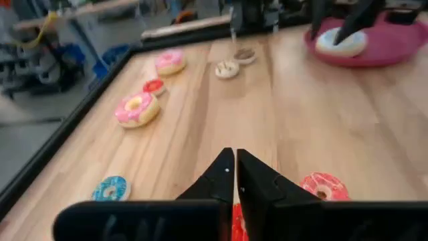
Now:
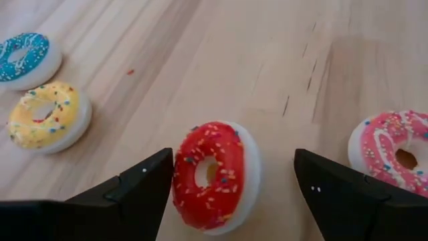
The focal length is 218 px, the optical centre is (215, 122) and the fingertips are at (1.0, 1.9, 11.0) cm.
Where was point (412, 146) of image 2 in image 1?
[322, 189]
